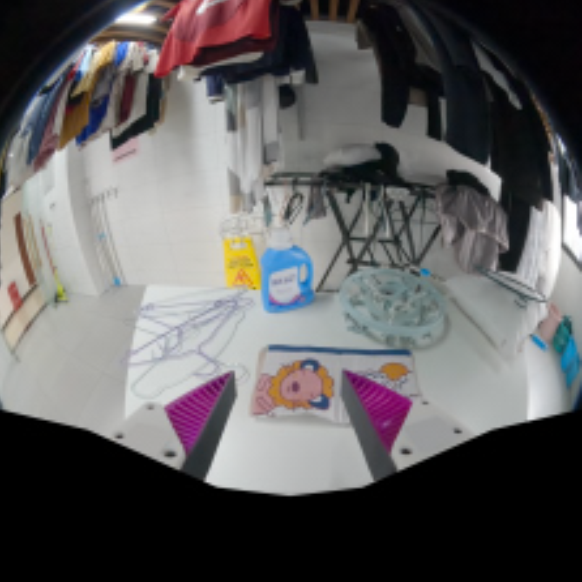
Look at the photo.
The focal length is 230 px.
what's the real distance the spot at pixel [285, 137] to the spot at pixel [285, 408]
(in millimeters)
Roughly 1574 mm.

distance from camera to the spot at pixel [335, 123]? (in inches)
Estimated at 48.5 in.

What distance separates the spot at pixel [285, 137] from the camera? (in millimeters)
Roughly 1309 mm.

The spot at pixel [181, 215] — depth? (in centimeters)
Estimated at 169.4 cm.

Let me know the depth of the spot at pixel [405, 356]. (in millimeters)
480 mm or so.

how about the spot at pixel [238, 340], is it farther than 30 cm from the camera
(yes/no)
yes

